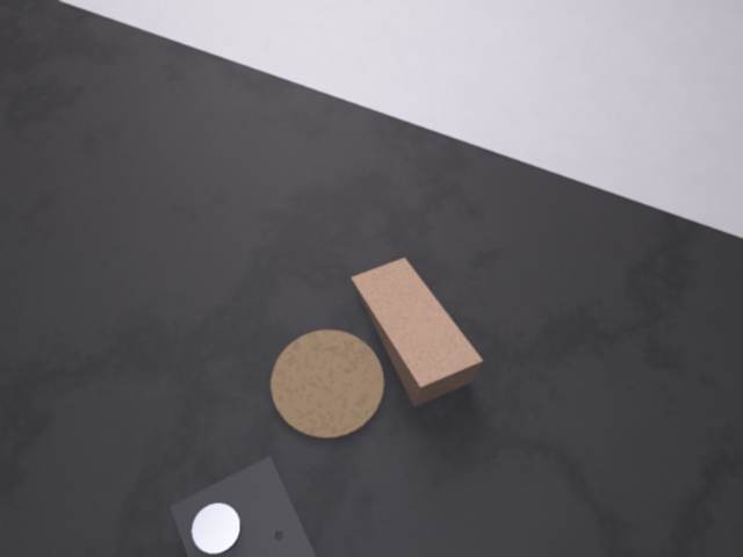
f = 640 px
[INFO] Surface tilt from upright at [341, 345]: 90 deg
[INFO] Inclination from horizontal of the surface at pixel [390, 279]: 21 deg
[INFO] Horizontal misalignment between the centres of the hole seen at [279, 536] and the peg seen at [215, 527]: 3.8 cm
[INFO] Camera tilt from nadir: 29 deg
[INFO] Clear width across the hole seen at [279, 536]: 0.5 cm
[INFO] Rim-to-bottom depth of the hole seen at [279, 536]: 0.4 cm
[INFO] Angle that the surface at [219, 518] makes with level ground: 0 deg
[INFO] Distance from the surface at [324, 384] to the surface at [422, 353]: 8.0 cm
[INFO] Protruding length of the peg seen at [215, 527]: 1.0 cm
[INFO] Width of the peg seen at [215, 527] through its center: 2.8 cm
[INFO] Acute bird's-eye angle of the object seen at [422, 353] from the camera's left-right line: 66 deg
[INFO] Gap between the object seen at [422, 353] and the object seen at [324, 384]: 1.0 cm
